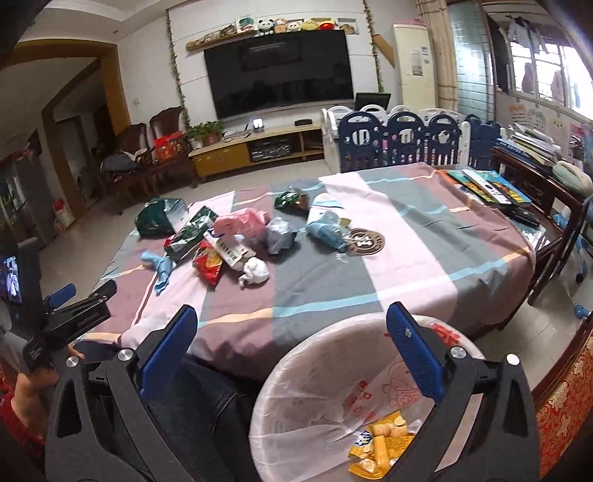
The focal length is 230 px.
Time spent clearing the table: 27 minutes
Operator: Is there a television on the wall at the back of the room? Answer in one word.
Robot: Yes
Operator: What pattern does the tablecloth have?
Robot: The tablecloth has wide blocks of pink, grey and white crossed by thin coloured stripes.
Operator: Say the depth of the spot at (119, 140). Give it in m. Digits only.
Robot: 2.25
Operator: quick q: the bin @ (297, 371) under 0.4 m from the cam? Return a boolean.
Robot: True
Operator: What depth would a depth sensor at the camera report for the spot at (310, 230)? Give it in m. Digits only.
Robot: 0.44
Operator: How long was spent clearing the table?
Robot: 27 minutes
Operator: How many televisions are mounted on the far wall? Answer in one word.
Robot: One
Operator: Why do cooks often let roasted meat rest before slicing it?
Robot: Resting helps the meat hold on to its juices when it is cut.
